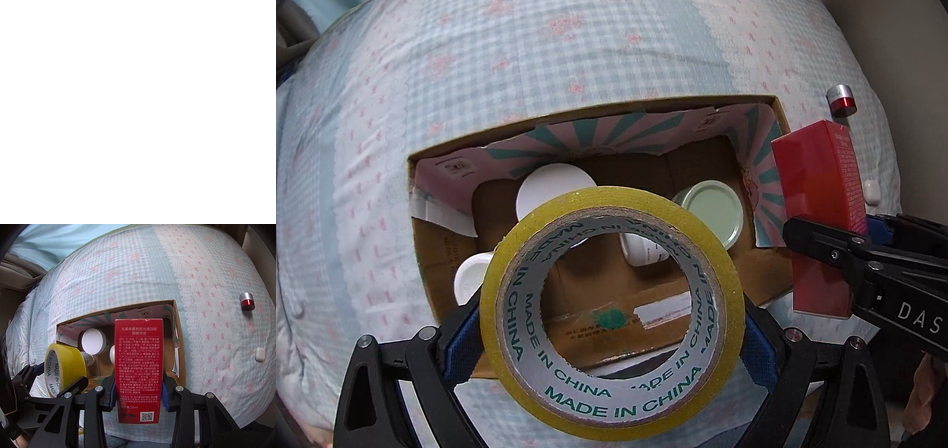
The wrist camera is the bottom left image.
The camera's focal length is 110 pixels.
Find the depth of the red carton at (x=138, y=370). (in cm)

approximately 8.9 centimetres

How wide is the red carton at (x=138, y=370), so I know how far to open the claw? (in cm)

approximately 4.2 centimetres

